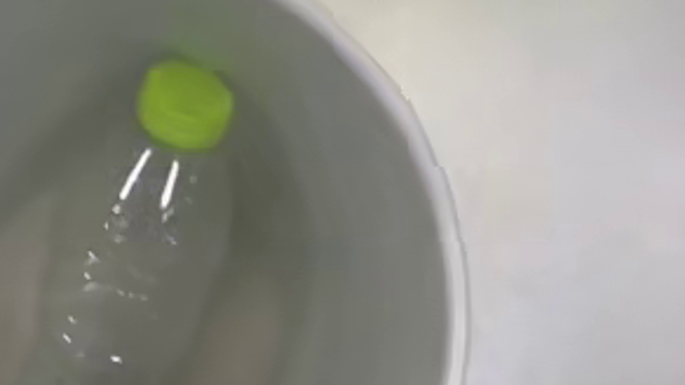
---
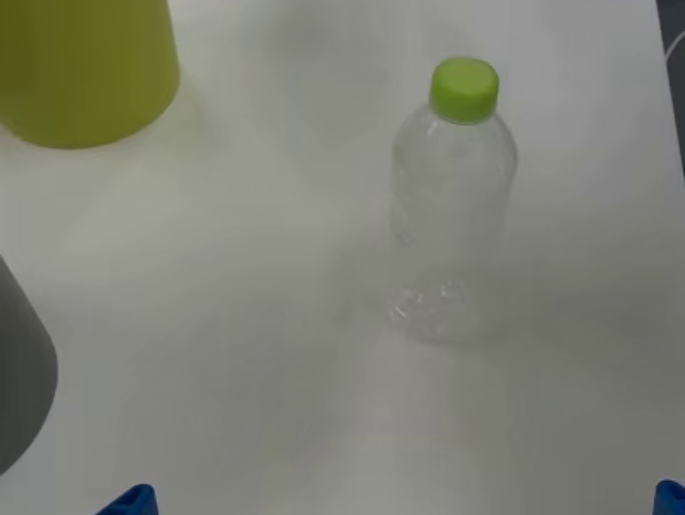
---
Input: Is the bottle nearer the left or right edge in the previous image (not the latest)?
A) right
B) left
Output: B) left
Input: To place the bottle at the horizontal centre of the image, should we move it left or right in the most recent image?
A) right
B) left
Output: B) left
